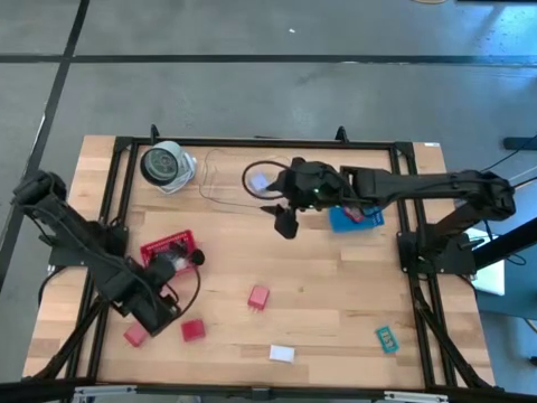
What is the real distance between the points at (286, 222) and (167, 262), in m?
0.286
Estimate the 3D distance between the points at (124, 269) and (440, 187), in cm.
59.3
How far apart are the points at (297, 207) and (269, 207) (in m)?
0.069
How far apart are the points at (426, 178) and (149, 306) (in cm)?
57.6
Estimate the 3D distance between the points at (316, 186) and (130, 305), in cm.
41.0
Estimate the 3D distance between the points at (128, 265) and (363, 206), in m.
0.455
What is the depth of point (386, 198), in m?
0.677
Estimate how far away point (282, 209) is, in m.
0.789
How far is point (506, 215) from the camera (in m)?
0.673
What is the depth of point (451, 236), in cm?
85.5
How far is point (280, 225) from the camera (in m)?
0.749
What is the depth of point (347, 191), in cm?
68.4
